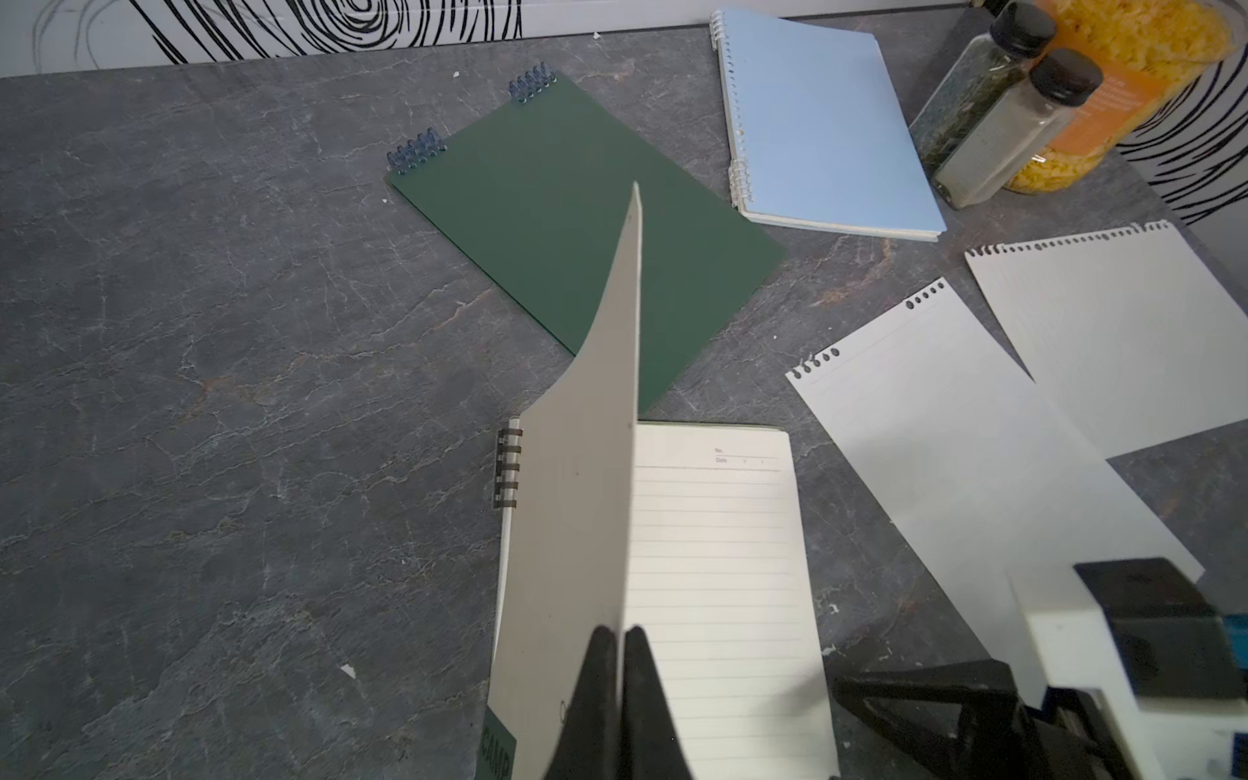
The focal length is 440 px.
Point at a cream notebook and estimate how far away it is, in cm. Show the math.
Pixel: (652, 515)
Opposite edges: (498, 483), (795, 483)
Apparent span = 795 - 498 = 297 px
Actual span ~ 18.8 cm
Distance = focal length * actual span / apparent span = 440 * 18.8 / 297 = 27.9 cm
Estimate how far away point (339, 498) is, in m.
0.25
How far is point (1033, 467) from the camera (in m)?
0.31
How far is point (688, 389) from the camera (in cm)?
30.2
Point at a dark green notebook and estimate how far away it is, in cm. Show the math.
Pixel: (526, 188)
Opposite edges: (477, 121), (714, 333)
Apparent span = sqrt((714 - 477)**2 + (333 - 121)**2) = 318 px
Actual span ~ 26.3 cm
Distance = focal length * actual span / apparent span = 440 * 26.3 / 318 = 36.4 cm
